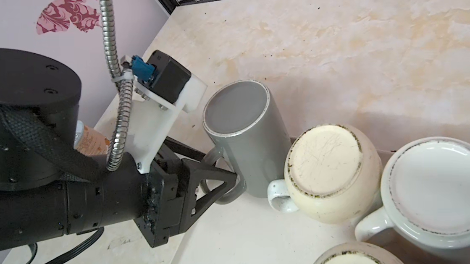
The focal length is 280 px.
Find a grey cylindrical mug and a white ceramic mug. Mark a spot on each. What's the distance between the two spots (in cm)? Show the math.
Grey cylindrical mug: at (243, 123), depth ~ 28.0 cm
White ceramic mug: at (327, 186), depth ~ 23.2 cm
Gap in the image plane ~ 9.0 cm
Depth gap = 28.0 - 23.2 = 4.8 cm
Total distance = sqrt(gap in the image plane**2 + depth gap**2) = sqrt(9.0**2 + 4.8**2) = 10.2 cm
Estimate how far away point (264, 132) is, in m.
0.284
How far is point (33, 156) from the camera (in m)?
0.166
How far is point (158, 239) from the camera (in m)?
0.242
